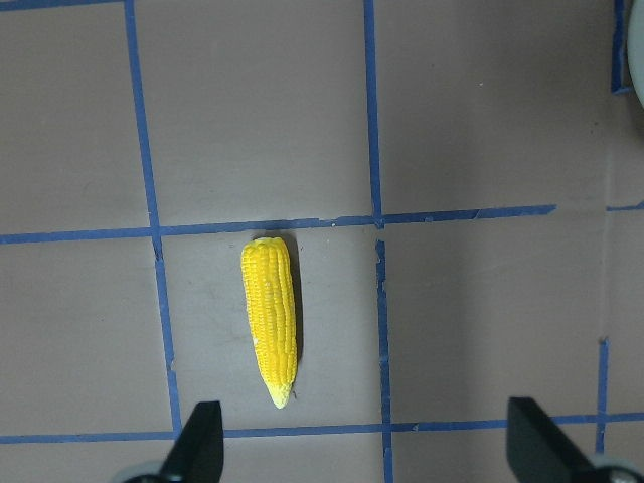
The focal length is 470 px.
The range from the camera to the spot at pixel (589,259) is 49.9 cm.
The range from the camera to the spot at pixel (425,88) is 47.5 cm.
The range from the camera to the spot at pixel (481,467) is 54.0 cm.
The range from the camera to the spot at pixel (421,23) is 46.6 cm.
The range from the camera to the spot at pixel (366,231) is 50.1 cm.
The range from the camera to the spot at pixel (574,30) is 46.3 cm.
